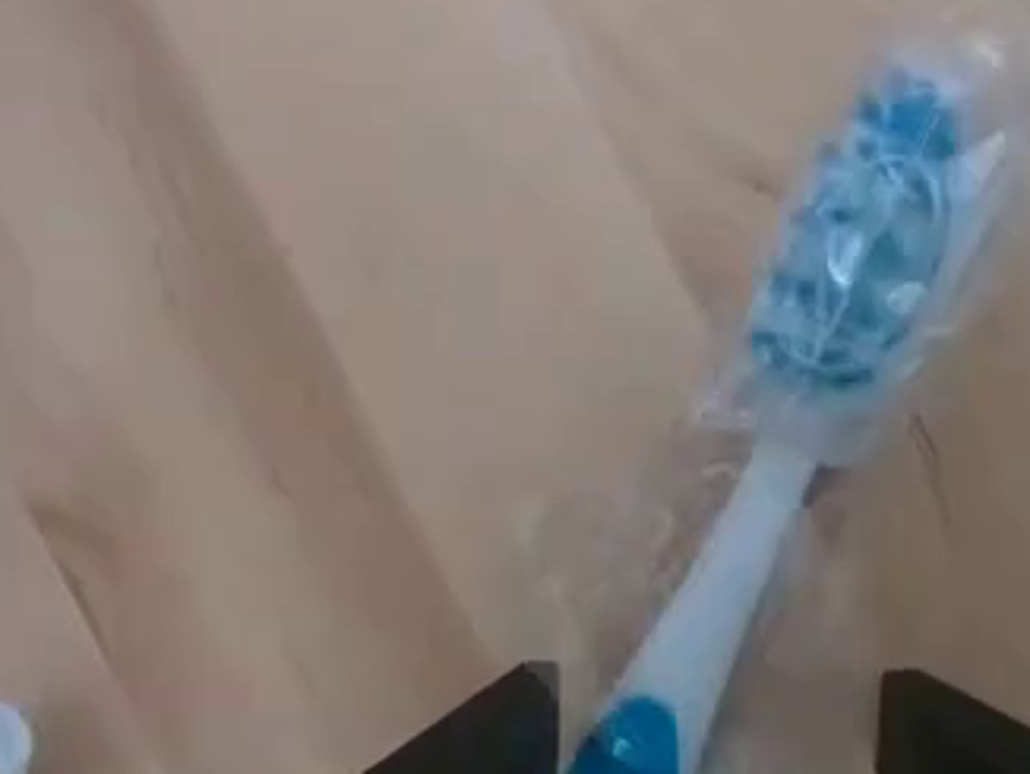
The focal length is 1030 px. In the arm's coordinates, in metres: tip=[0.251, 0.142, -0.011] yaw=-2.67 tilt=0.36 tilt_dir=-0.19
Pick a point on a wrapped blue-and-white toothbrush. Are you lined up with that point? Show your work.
Wrapped blue-and-white toothbrush: at (747, 538)
Where the gripper would land: (743, 695)
Gap right in the image ~ 0.000 m
Gap up in the image ~ 0.017 m
Image right, in the arm's axes = (cos(yaw), sin(yaw)) = (cos(-2.67), sin(-2.67)) = (-0.891, -0.454)
Image up, in the arm's axes = (-sin(yaw), cos(yaw)) = (0.454, -0.891)
Move = gap right * image right + gap up * image up = 0.000 * (-0.891, -0.454) + 0.017 * (0.454, -0.891) = (0.008, -0.015) m
Target = tip + move = (0.251, 0.142) + (0.008, -0.015) = (0.259, 0.127) m
Distance to move = sqrt(0.008**2 + (-0.015)**2) = 0.017 m
Lined up (within 0.02 m)? 0.017 < 0.02, so yes
